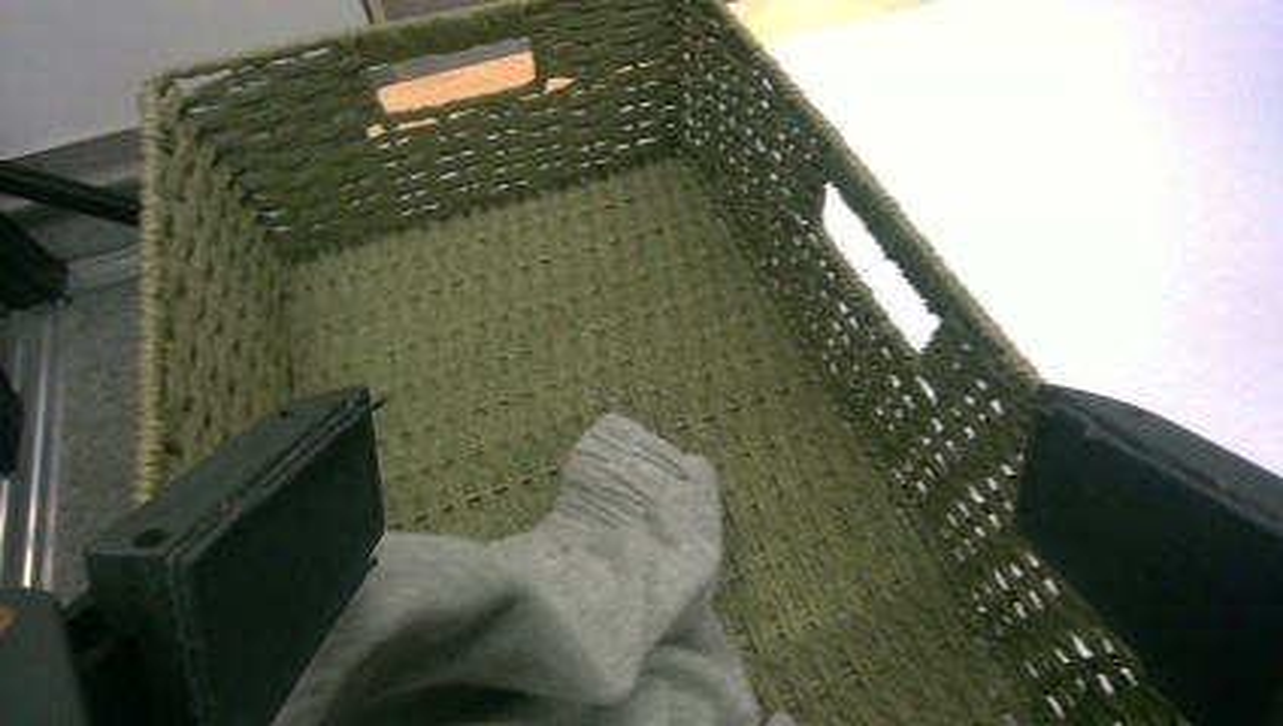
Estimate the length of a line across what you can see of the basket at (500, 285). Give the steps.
Actual size ≈ 27.5 cm
Edges: (143, 363), (1027, 363)
Size in the image = 1027 − 143 = 884 px
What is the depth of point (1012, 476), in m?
0.217
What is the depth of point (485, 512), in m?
0.295
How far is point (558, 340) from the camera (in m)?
0.344
